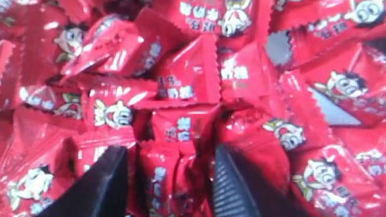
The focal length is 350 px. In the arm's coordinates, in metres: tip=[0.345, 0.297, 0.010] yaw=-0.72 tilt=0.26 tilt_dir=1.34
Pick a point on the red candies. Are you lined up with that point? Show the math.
Red candies: at (168, 182)
Where the gripper would land: (171, 168)
Gap right in the image ≈ 0.001 m
Gap up in the image ≈ -0.001 m
Image right, in the arm's axes = (cos(yaw), sin(yaw)) = (cos(-0.72), sin(-0.72)) = (0.752, -0.659)
Image up, in the arm's axes = (-sin(yaw), cos(yaw)) = (0.659, 0.752)
Move = gap right · image right + gap up · image up = 0.001 · (0.752, -0.659) + (-0.001) · (0.659, 0.752) = (0.000, -0.001) m
Goal = tip + move = (0.345, 0.297) + (0.000, -0.001) = (0.345, 0.296) m
Distance to move = √(0.000² + (-0.001)²) = 0.001 m
Lined up (within 0.02 m)? 0.001 < 0.02, so yes
